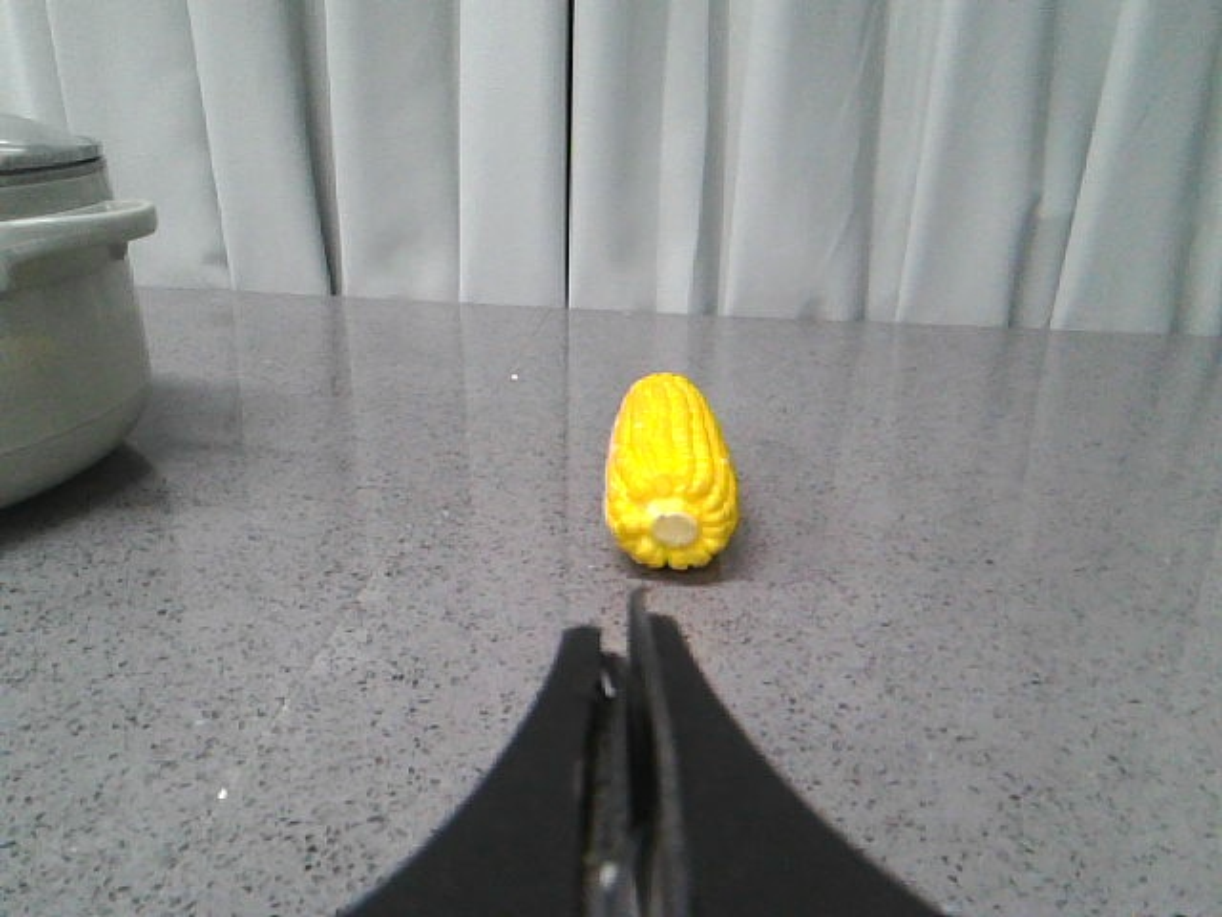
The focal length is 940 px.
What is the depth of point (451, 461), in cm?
45.9
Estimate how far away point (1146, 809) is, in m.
0.248
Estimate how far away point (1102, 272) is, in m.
0.734
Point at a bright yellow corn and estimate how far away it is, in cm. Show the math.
Position in the image: (673, 486)
Opposite edges: (606, 470), (734, 470)
Apparent size = 734 − 606 = 128 px
Physical size ≈ 4.9 cm
Depth = focal length × physical size / apparent size = 940 × 4.9 / 128 = 36.0 cm
